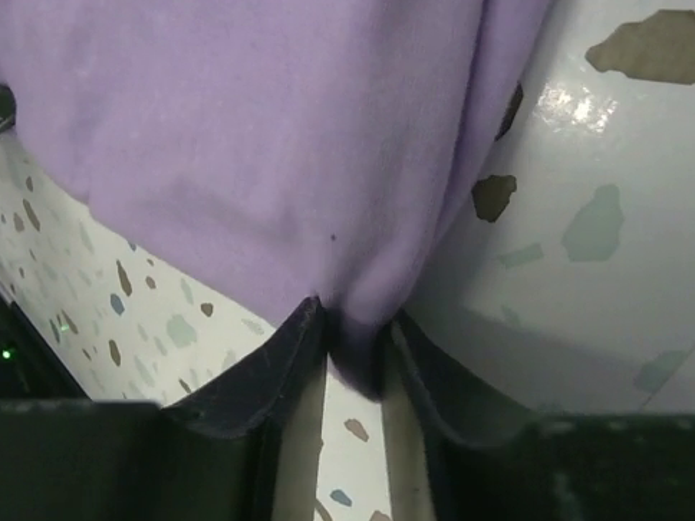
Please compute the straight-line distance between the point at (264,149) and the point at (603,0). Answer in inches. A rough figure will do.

Estimated: 3 inches.

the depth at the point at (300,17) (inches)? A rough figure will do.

It's 5 inches away.

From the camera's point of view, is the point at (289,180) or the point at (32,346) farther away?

The point at (32,346).

